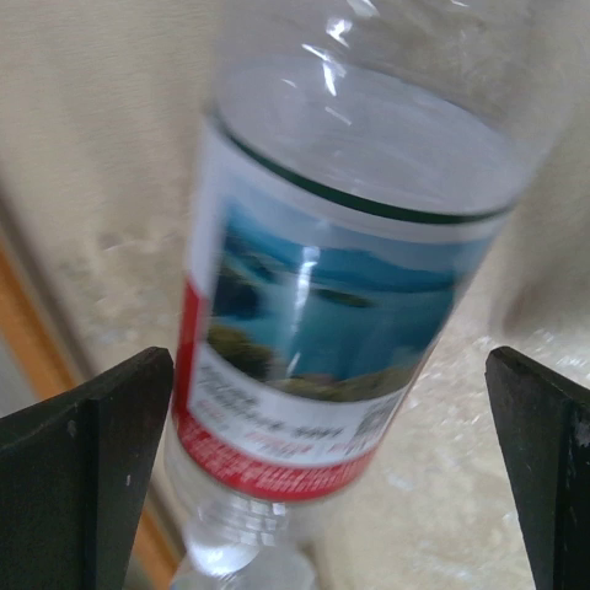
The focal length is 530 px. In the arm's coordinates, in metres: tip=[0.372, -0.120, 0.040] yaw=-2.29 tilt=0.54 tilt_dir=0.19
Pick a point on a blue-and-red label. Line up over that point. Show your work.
Blue-and-red label: pixel (332, 295)
Going straight down, the gripper lands at: (329, 358)
Gap right in the picture ~ 0.012 m
Gap up in the picture ~ 0.037 m
Picture right, in the arm's axes = (cos(yaw), sin(yaw)) = (cos(-2.29), sin(-2.29)) = (-0.659, -0.752)
Picture up, in the arm's axes = (-sin(yaw), cos(yaw)) = (0.752, -0.659)
Move = gap right * picture right + gap up * picture up = 0.012 * (-0.659, -0.752) + 0.037 * (0.752, -0.659) = (0.020, -0.033) m
New position = tip + move = (0.372, -0.120) + (0.020, -0.033) = (0.392, -0.153) m
Length of the move = sqrt(0.020**2 + (-0.033)**2) = 0.039 m
Lined up already (within 0.02 m)? 0.039 >= 0.02, so no
